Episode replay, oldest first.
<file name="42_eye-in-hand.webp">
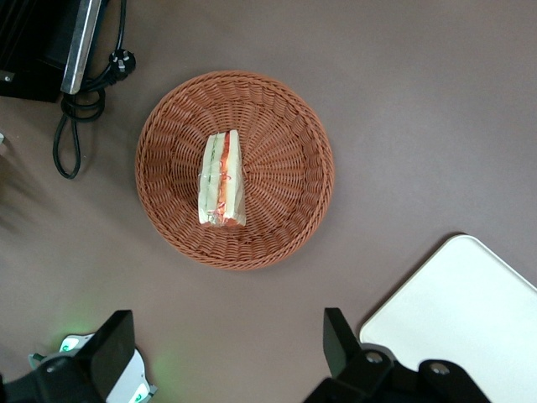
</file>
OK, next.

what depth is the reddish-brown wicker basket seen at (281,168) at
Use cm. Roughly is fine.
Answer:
Approx. 51cm.
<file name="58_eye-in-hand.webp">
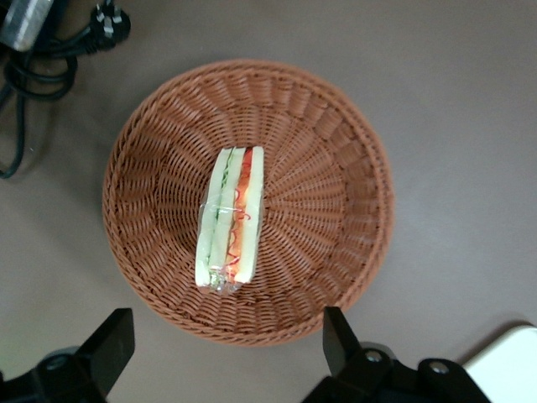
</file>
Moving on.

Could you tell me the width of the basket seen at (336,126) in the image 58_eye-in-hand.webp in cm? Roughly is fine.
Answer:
Approx. 29cm.
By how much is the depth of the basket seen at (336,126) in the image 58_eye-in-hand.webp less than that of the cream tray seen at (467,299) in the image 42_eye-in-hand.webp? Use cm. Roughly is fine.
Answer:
22cm.
